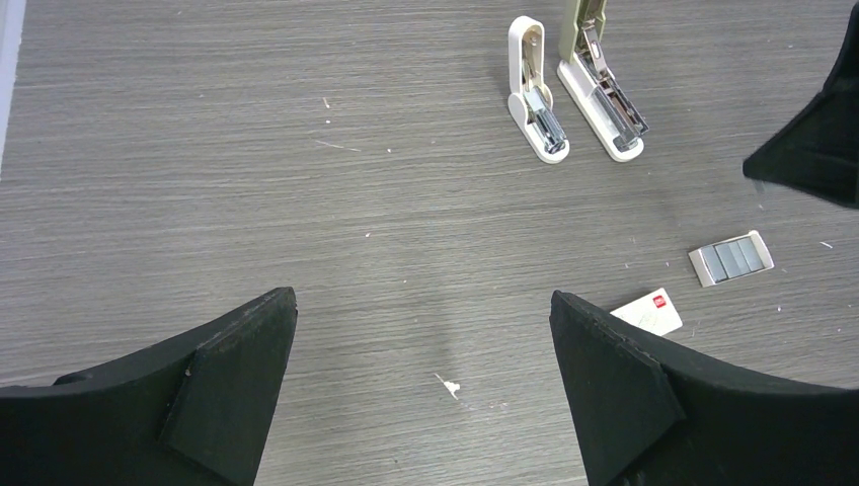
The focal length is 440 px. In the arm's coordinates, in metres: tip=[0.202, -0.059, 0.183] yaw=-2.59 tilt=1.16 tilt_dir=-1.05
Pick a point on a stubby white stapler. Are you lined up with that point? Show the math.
Stubby white stapler: at (529, 101)
Going straight down, the gripper lands at: (405, 338)
Error right in the image ~ 0.095 m
Error up in the image ~ 0.183 m
Image right, in the arm's axes = (cos(yaw), sin(yaw)) = (cos(-2.59), sin(-2.59)) = (-0.852, -0.524)
Image up, in the arm's axes = (-sin(yaw), cos(yaw)) = (0.524, -0.852)
Move = error right * image right + error up * image up = 0.095 * (-0.852, -0.524) + 0.183 * (0.524, -0.852) = (0.015, -0.206) m
Target = tip + move = (0.202, -0.059) + (0.015, -0.206) = (0.217, -0.265) m
Length of the move = sqrt(0.015**2 + (-0.206)**2) = 0.207 m
Lined up (within 0.02 m)? 0.207 >= 0.02, so no
